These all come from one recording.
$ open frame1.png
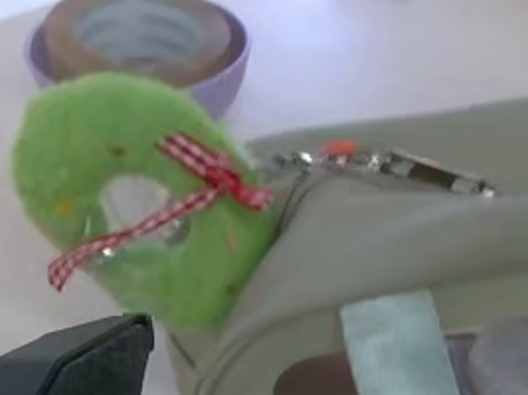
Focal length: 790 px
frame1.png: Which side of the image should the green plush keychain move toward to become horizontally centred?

Right

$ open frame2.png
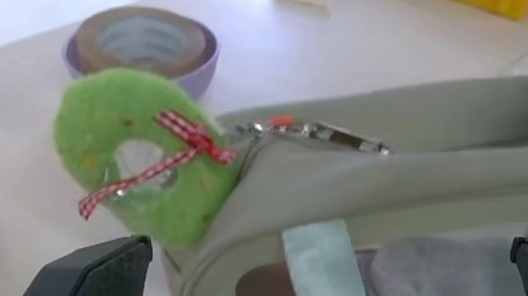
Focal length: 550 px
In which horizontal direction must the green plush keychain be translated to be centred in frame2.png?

Right

